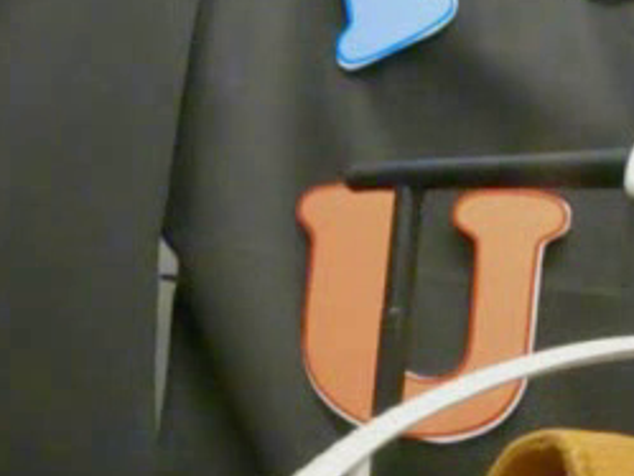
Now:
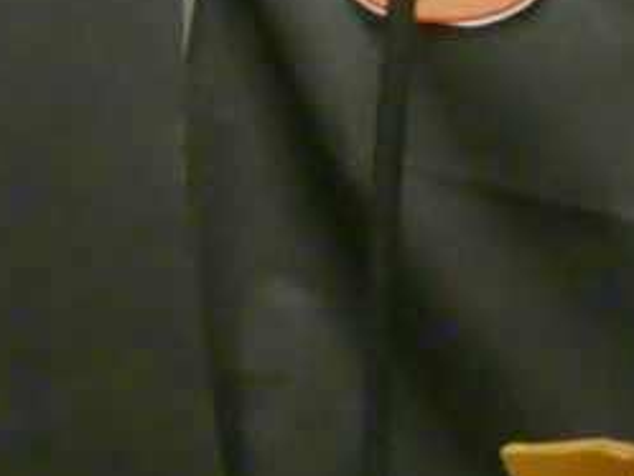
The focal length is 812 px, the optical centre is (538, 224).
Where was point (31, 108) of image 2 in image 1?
[5, 469]
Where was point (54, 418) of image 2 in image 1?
out of view
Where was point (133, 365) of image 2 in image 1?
out of view
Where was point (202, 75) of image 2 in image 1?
[173, 441]
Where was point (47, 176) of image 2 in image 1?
out of view
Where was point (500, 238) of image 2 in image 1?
out of view
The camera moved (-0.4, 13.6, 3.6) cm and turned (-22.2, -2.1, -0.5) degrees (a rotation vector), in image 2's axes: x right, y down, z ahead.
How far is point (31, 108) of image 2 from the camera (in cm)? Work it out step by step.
In image 1: (5, 469)
Lens distortion: too large to triangulate
Depth by eye ≈ 70.5 cm
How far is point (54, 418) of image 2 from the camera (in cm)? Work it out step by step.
In image 1: out of view, so can't triangulate
Depth by eye ≈ 79.6 cm
